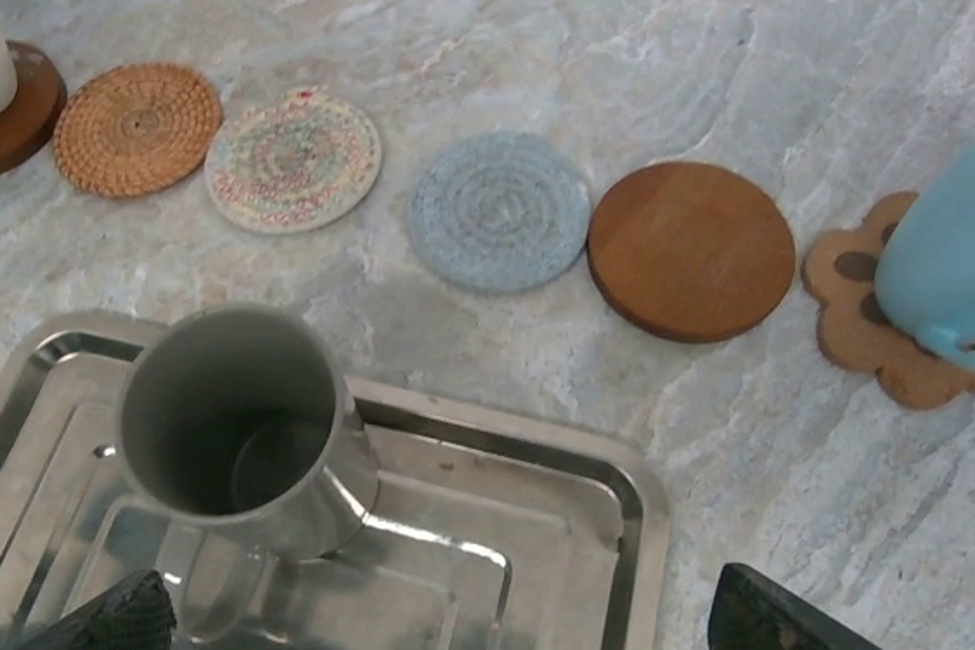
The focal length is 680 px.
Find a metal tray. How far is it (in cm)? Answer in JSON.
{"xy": [477, 633], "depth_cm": 30.4}
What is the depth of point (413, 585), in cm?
31.4
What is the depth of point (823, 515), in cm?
31.6
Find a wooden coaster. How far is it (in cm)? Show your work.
Pixel: (688, 247)
Edge pixels: (598, 205), (782, 297)
Apparent size = √((782 - 598)² + (297 - 205)²) = 206 px
Actual size ≈ 10.7 cm
Depth = focal length · actual size / apparent size = 680 · 10.7 / 206 = 35.3 cm
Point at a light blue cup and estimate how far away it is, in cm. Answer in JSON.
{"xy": [927, 267], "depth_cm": 30.0}
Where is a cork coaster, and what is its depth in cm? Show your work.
Pixel: (134, 134)
Edge pixels: (55, 141), (221, 117)
Apparent size = √((221 - 55)² + (141 - 117)²) = 168 px
Actual size ≈ 10.6 cm
Depth = focal length · actual size / apparent size = 680 · 10.6 / 168 = 42.9 cm
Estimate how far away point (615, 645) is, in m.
0.297
